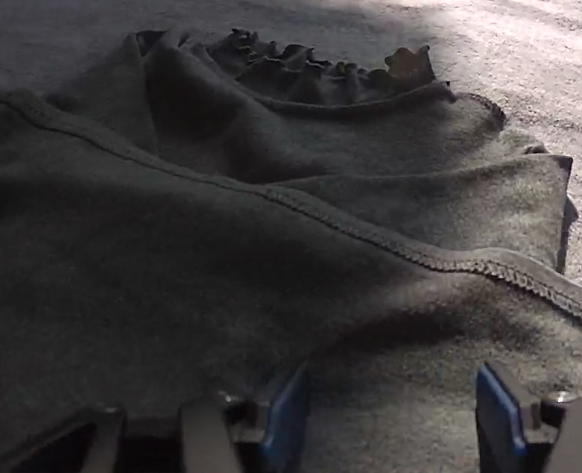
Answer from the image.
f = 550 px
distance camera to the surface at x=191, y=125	28.2 cm
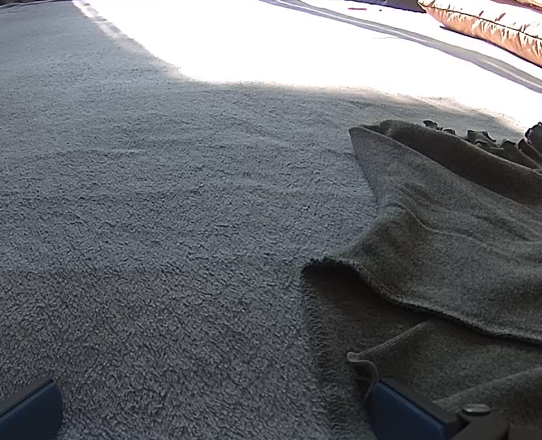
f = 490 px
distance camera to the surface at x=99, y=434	12.5 cm
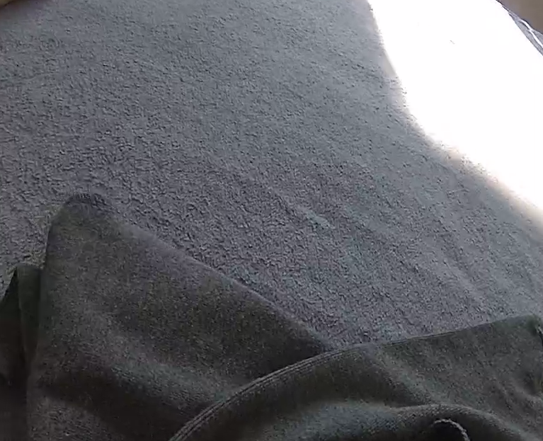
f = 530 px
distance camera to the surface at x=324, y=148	32.2 cm
